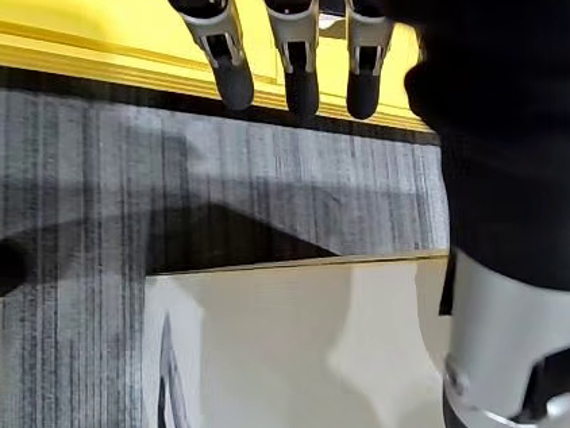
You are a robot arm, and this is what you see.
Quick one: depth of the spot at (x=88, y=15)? 39.5 cm.
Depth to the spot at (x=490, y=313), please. Depth: 6.3 cm.
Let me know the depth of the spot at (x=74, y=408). 53.0 cm from the camera.
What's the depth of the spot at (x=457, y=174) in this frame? Roughly 6.5 cm.
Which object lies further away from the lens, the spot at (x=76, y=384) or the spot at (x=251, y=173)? The spot at (x=251, y=173) lies farther out.
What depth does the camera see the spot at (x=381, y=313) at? Somewhere near 13.5 cm.
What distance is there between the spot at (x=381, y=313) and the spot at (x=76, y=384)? Roughly 51.5 cm in a straight line.
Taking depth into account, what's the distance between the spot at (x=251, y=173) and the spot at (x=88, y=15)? 31.2 cm or so.
